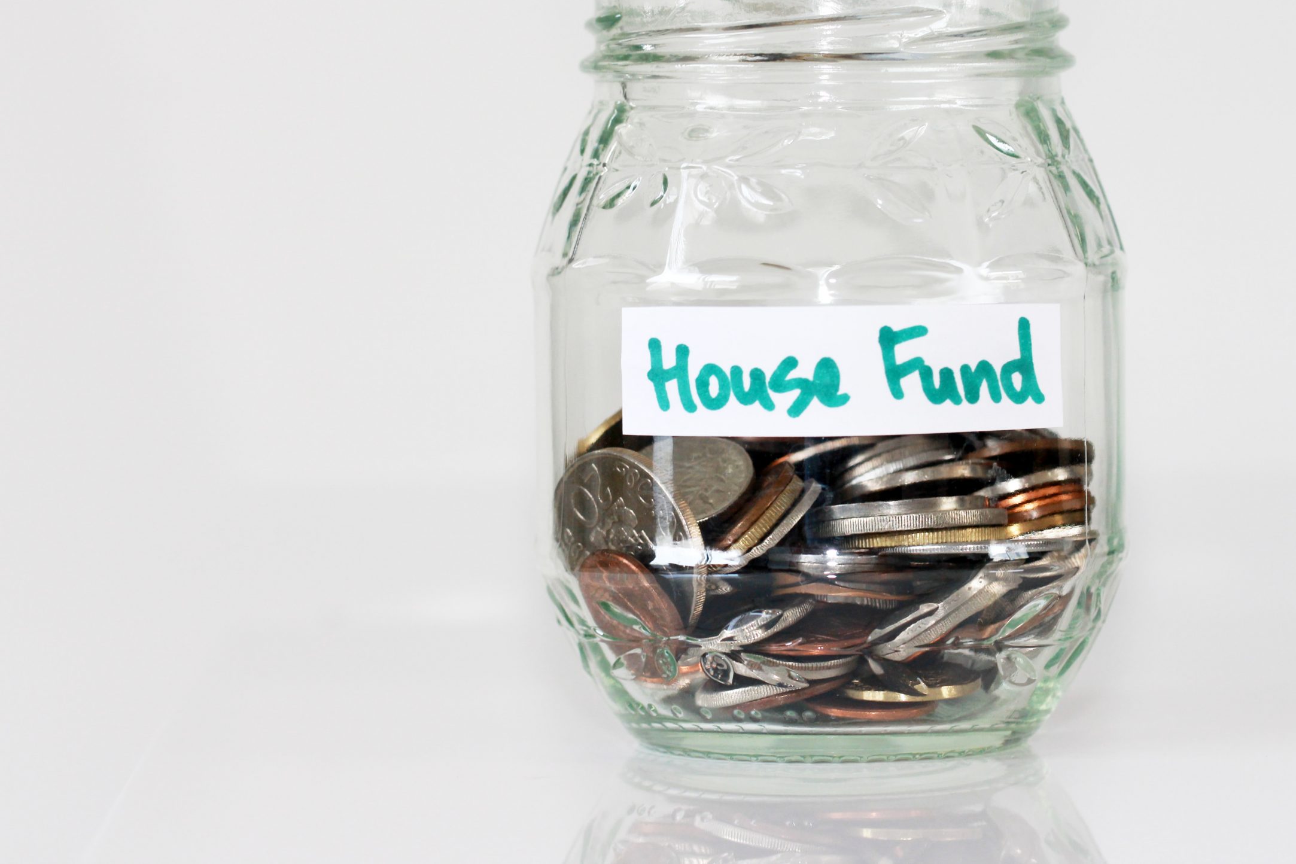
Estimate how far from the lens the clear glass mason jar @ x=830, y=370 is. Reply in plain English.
The depth is 41 centimeters.
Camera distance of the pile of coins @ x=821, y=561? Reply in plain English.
Somewhere near 41 centimeters.
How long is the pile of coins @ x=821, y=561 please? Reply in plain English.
Roughly 7 centimeters at its longest.
